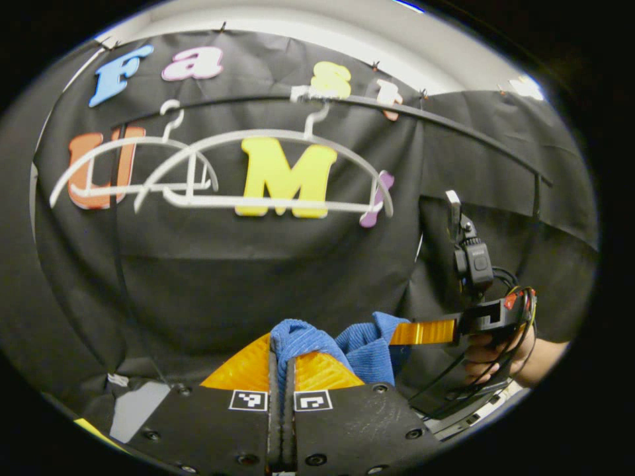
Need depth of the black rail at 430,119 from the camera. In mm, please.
Depth: 212 millimeters.
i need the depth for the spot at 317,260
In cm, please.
The depth is 80.9 centimeters.
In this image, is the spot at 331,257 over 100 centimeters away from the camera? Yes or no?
no
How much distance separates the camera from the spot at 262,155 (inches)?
23.1 inches.
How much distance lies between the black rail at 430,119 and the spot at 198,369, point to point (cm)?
Roughly 125.4 centimeters.
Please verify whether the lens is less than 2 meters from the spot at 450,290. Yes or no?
yes
